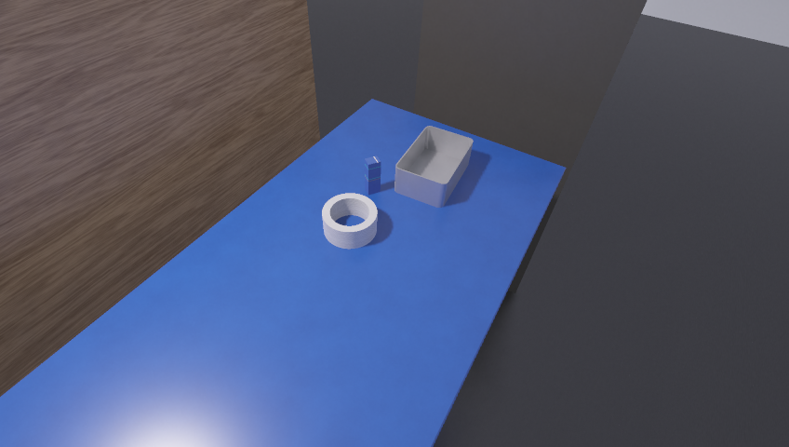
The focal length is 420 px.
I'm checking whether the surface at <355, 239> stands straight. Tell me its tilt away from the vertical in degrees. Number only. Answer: 0
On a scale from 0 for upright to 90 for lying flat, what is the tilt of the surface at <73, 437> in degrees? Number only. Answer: 90
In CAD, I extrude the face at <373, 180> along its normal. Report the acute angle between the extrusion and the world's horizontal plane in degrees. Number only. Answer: 0
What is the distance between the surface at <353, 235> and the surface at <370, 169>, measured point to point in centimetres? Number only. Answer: 16.0
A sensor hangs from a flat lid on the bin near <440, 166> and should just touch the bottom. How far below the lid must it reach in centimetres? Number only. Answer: 6.4
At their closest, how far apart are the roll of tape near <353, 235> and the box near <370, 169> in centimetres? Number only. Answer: 5.2
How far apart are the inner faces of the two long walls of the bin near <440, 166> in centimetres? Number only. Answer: 11.2
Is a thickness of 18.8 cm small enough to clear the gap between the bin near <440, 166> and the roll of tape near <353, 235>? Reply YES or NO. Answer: NO
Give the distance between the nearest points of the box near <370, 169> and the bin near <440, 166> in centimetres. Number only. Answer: 3.2
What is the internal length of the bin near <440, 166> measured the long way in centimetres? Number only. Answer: 17.5
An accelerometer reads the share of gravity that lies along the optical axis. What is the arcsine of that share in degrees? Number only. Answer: 46
